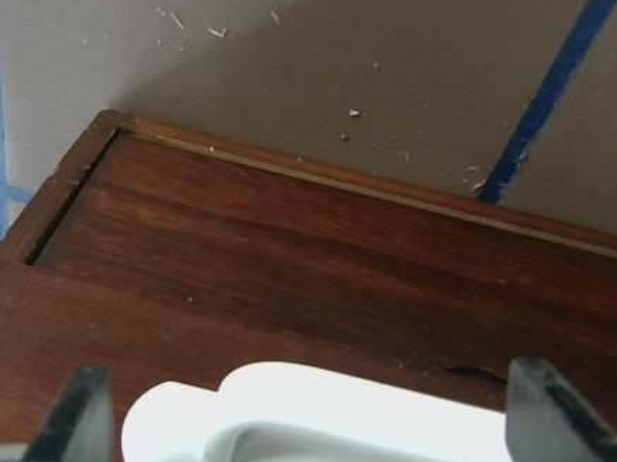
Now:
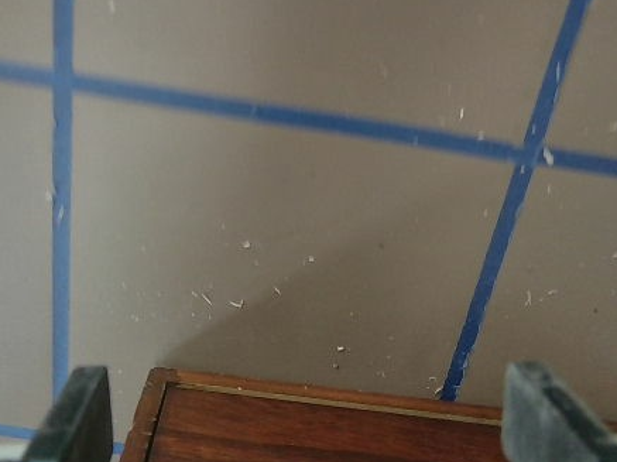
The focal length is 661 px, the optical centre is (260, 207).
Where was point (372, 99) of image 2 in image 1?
out of view
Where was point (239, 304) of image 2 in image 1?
[221, 33]
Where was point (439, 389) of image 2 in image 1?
[480, 184]
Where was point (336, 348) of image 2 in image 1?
[349, 111]
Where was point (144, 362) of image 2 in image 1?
[94, 100]
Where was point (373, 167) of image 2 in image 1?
out of view
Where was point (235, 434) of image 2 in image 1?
[191, 200]
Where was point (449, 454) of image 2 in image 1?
[476, 266]
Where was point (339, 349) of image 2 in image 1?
[352, 114]
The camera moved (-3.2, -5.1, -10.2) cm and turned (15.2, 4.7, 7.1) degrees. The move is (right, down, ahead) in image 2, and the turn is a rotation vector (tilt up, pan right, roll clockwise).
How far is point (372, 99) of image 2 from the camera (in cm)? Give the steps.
Match in image 1: out of view, so can't triangulate
Depth: about 32.9 cm
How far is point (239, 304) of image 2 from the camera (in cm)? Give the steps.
Match in image 1: (221, 33)
Lens distortion: small
Without the rotation = (221, 33) rotated by (-15.2, -4.7, -7.1) degrees = (158, 220)
Parallax in y = 220 - 304 = -84 px
Pixels from centre = 220 - 207 = 13 px
Depth = (focal length * move down - pixels from centre * move ahead) / parallax = (661 * (-5.1) - 13 * (-10.2)) / (-84) = (-3371.1 - (-132.6)) / (-84) = -3238.5 / (-84) = 38.6 cm
